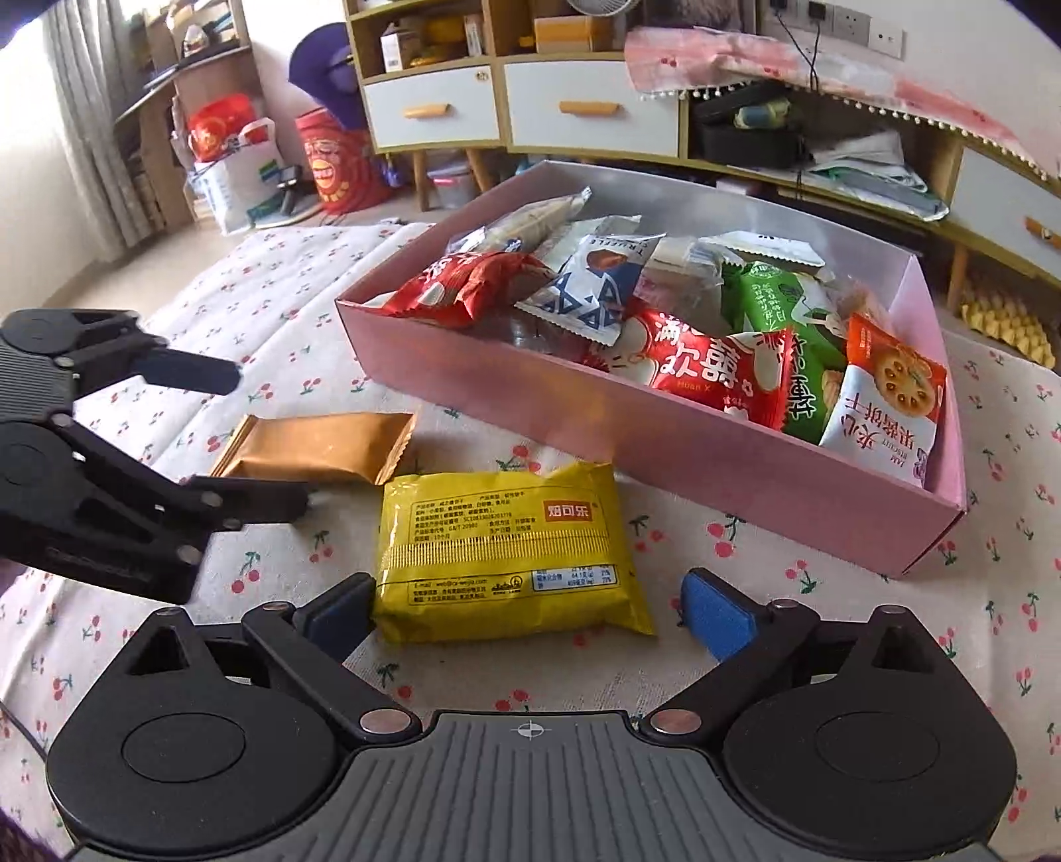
Input: Which side of the photo is the red bag near (x=339, y=166) on, left or right?
Output: left
Input: Pulling the red bag near (x=339, y=166) toward the side edge of the photo it's closest to: right or left?
Output: left
